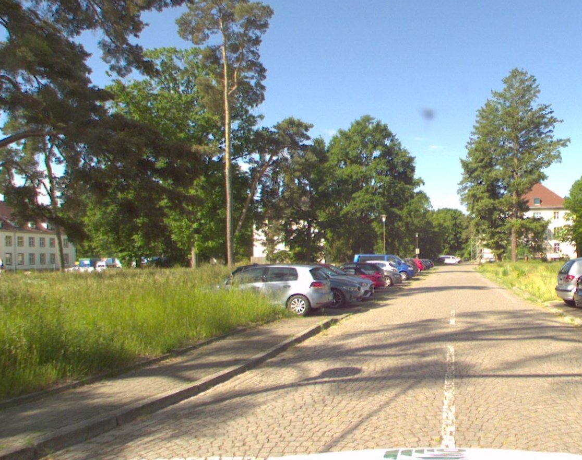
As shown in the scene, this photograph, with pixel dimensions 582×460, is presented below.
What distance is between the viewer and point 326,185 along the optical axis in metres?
81.5

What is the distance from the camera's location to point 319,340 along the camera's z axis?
10.4 metres

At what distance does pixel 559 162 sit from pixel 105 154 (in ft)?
226

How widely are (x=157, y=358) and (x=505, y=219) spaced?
7294 cm

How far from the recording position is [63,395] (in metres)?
6.74

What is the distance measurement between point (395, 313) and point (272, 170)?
54.1 metres

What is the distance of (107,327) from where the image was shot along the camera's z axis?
8266 mm

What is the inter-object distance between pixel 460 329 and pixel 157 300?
587cm

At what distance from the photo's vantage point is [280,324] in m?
12.3

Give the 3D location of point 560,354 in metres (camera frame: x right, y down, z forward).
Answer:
(4.22, 1.92, 7.13)

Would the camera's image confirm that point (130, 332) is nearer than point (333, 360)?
No

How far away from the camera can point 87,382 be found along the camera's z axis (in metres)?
7.13

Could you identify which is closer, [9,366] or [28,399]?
[28,399]

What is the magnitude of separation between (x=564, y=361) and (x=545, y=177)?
228 feet

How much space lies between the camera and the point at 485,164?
72628 mm

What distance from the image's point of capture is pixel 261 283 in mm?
13583

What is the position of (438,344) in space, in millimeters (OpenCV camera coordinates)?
(2658, 2030, 8695)

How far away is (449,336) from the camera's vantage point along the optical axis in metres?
9.55

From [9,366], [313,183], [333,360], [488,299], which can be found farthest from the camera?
[313,183]

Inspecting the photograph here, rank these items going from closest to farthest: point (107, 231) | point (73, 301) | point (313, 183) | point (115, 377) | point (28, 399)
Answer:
point (28, 399)
point (115, 377)
point (73, 301)
point (313, 183)
point (107, 231)

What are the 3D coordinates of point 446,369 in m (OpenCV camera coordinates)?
(2.15, 1.91, 6.67)

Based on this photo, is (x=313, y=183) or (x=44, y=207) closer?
(x=44, y=207)

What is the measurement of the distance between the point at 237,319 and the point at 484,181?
6735 centimetres
